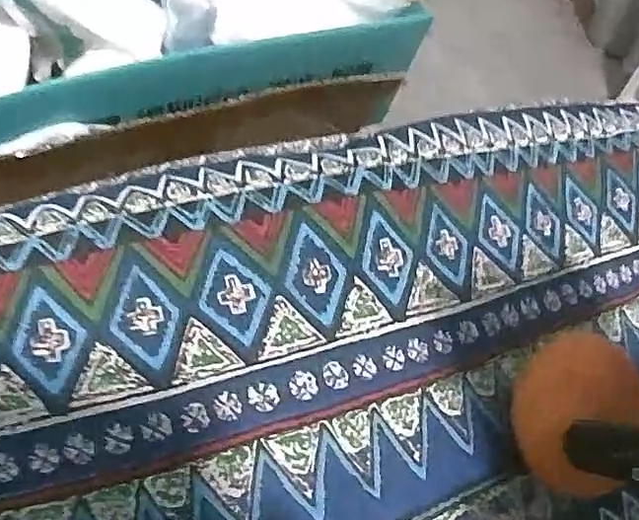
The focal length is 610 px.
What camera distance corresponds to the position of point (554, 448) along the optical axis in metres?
0.21

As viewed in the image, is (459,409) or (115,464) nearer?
(115,464)

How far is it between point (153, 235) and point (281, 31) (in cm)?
23.5

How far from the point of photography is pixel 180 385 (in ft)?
0.70

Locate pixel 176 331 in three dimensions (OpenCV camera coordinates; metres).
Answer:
(-0.054, 0.026, 0.221)

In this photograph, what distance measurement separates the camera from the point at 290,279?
24.2cm

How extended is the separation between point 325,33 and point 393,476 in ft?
0.95

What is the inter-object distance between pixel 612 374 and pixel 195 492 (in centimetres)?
16.8

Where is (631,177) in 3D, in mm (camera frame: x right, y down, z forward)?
(200, -60, 350)

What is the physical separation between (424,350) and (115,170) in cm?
23.6

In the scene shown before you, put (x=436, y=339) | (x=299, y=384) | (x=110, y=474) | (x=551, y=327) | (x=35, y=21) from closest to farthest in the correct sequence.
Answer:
(x=110, y=474), (x=299, y=384), (x=436, y=339), (x=551, y=327), (x=35, y=21)

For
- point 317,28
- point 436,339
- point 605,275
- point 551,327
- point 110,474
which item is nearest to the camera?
point 110,474

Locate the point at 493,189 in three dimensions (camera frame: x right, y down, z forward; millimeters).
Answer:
(91, -38, 306)

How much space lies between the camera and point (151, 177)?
25.1cm

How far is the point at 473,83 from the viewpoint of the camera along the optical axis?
104.0cm

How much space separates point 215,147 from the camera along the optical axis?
1.360 ft

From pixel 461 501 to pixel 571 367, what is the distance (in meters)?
0.07

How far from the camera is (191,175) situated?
253mm

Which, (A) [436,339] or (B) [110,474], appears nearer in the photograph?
(B) [110,474]

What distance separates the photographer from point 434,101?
0.97 m

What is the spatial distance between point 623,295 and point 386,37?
0.797ft

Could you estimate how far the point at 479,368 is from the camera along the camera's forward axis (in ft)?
0.85

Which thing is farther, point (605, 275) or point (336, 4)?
point (336, 4)
